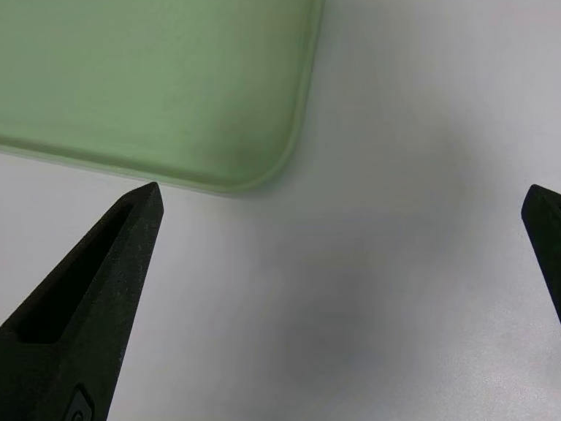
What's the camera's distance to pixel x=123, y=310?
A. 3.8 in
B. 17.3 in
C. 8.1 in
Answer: A
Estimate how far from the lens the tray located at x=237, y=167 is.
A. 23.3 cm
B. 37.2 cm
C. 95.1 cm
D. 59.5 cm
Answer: A
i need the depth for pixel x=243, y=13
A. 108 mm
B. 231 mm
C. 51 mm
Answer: B
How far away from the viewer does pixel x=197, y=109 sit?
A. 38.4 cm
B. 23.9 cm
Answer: B
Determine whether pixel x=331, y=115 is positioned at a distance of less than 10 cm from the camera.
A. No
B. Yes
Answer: A
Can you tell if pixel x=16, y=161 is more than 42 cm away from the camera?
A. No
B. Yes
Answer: A
